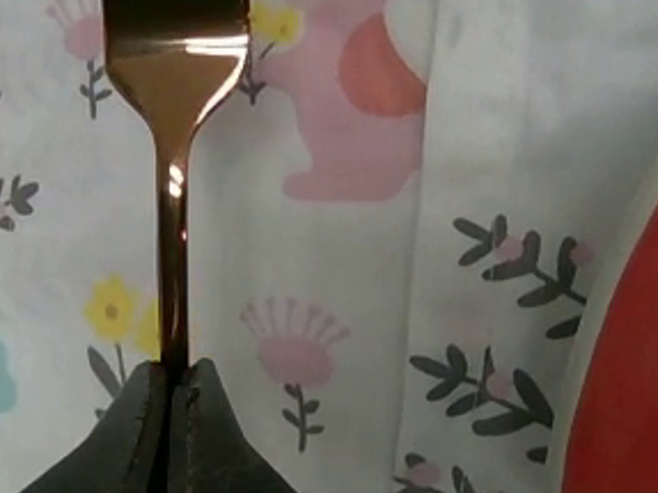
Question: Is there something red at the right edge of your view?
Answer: Yes, there is.

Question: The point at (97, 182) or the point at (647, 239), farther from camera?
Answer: point at (97, 182)

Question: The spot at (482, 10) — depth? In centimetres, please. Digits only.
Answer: 15.4

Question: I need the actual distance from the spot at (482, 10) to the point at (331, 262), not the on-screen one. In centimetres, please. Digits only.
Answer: 5.1

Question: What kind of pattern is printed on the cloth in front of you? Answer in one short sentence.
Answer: The white cloth is printed with pink and yellow flowers and dark leafy sprigs.

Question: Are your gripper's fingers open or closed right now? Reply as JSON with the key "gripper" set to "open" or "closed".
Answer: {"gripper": "closed"}

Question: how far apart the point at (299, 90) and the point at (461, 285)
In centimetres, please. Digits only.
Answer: 4.7

